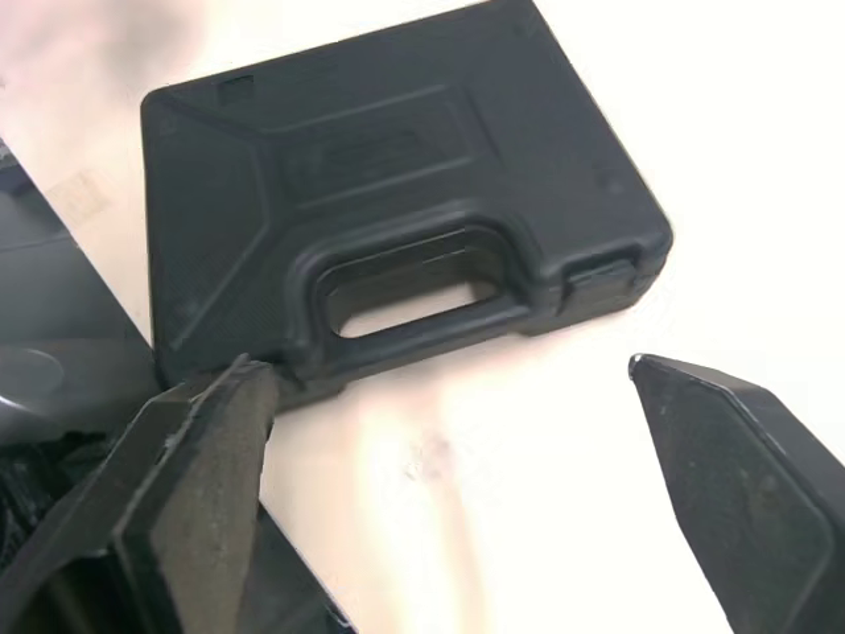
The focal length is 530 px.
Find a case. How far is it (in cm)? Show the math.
Location: (395, 225)
Opposite edges: (149, 269), (620, 143)
Span in pixels = sqrt((620 - 149)^2 + (269 - 143)^2) = 488 px
Real span: about 21.1 cm
Distance = focal length * real span / span in pixels = 530 * 21.1 / 488 = 22.9 cm
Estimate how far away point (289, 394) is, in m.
0.225
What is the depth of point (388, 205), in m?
0.223
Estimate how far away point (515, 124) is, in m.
0.235
